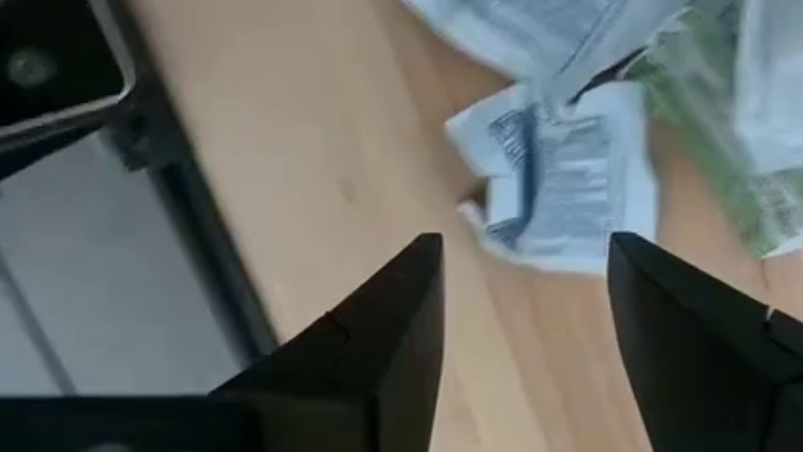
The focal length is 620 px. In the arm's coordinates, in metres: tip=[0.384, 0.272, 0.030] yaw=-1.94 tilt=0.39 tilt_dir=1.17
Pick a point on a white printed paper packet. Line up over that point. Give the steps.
White printed paper packet: pixel (557, 155)
Going straight down, the gripper lands at: (578, 204)
Error right in the picture ≈ -0.005 m
Error up in the picture ≈ 0.012 m
Picture right, in the arm's axes = (cos(yaw), sin(yaw)) = (cos(-1.94), sin(-1.94)) = (-0.361, -0.933)
Picture up, in the arm's axes = (-sin(yaw), cos(yaw)) = (0.933, -0.361)
Move = error right × picture right + error up × picture up = -0.005 × (-0.361, -0.933) + 0.012 × (0.933, -0.361) = (0.013, 0.000) m
Goal = tip + move = (0.384, 0.272) + (0.013, 0.000) = (0.397, 0.272) m
Distance to move = √(0.013² + 0.000²) = 0.013 m
Lined up before the move (within 0.02 m)? 0.013 < 0.02, so yes
